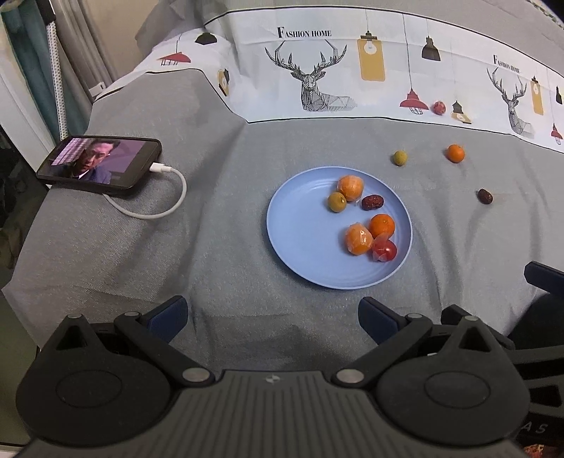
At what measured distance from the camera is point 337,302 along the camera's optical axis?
29.8 cm

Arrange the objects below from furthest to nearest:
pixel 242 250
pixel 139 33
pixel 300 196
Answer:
pixel 139 33 → pixel 300 196 → pixel 242 250

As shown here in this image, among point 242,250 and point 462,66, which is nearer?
point 242,250

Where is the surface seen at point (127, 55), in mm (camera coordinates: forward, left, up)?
(672, 537, 653)

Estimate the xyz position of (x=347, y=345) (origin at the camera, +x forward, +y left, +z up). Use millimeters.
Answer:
(271, -82, -125)

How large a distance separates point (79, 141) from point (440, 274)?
0.50 meters

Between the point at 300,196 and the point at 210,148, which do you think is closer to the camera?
the point at 210,148

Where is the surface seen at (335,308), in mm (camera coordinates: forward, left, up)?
(295, -72, -86)

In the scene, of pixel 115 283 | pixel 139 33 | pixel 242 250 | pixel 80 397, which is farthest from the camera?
pixel 139 33

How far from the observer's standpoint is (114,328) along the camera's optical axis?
0.08m

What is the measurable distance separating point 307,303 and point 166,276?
0.16 metres

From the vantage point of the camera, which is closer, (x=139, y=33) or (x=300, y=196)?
(x=300, y=196)

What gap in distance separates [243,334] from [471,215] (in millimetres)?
396

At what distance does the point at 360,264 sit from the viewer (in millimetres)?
323

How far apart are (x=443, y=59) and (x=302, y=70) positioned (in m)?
0.38

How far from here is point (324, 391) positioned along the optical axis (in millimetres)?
54

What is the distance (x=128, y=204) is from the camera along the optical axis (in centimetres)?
22.3

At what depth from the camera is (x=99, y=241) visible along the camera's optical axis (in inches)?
7.66

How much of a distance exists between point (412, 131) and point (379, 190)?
228mm

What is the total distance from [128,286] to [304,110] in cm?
49.5

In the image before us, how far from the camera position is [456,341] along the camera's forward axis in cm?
6.6

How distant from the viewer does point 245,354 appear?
27.4 cm

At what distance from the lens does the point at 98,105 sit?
1.166 ft
